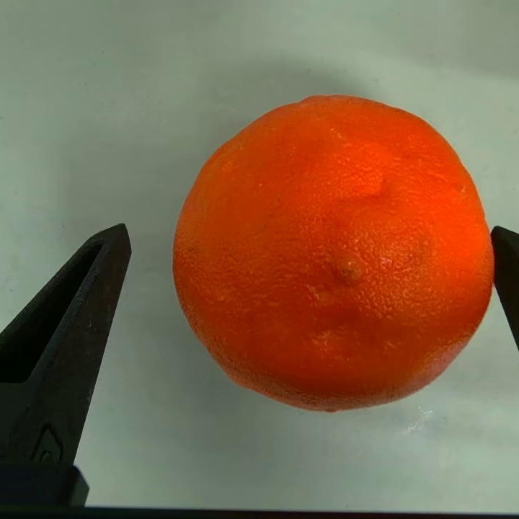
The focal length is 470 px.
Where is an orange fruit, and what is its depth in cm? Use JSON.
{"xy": [334, 247], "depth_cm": 8.3}
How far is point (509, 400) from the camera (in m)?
0.161
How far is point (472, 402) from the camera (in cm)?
16.1
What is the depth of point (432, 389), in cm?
16.1
